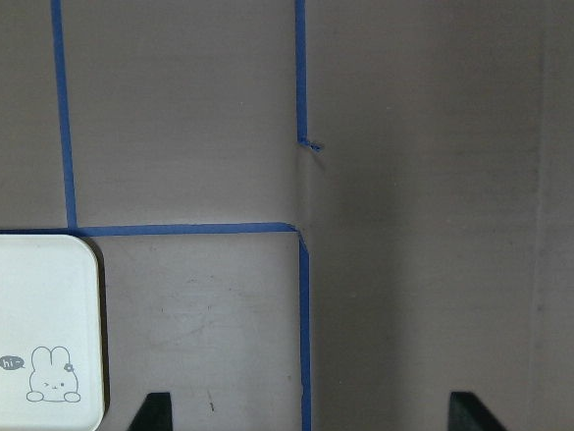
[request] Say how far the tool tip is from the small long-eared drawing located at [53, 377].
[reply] About 16.9 in
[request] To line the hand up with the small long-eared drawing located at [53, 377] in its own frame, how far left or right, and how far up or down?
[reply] Left by 10.2 in, down by 5.1 in
